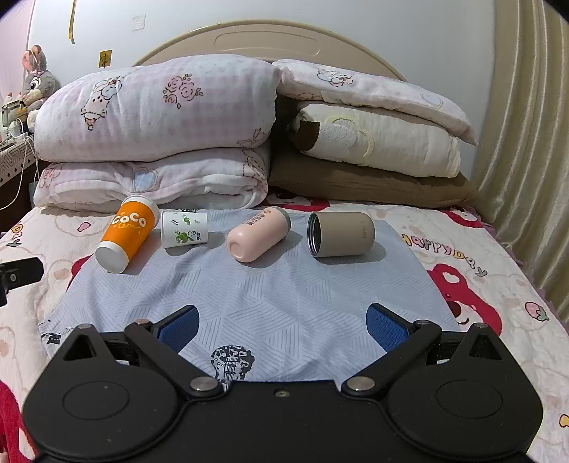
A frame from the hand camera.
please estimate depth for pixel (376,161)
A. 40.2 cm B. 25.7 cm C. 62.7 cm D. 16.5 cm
C
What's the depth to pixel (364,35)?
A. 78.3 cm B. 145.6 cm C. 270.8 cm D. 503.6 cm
A
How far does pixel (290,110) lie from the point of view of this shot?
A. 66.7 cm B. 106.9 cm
A
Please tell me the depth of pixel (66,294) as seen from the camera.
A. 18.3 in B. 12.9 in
B
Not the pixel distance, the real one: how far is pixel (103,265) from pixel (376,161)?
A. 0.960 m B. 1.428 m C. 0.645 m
C
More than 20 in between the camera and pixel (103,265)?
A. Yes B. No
B
